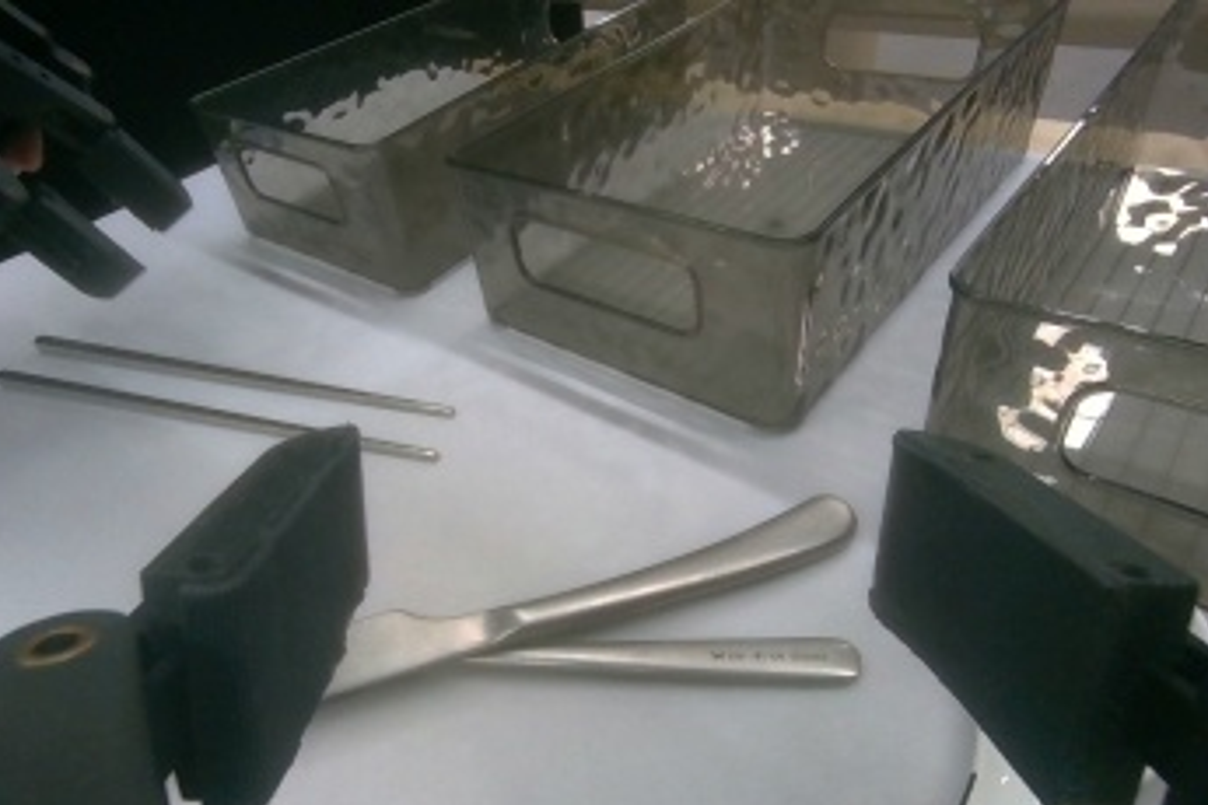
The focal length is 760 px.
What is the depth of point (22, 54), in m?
0.293
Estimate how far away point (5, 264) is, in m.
0.468
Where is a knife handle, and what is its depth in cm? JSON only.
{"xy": [793, 537], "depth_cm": 23.0}
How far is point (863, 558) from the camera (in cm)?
22.4
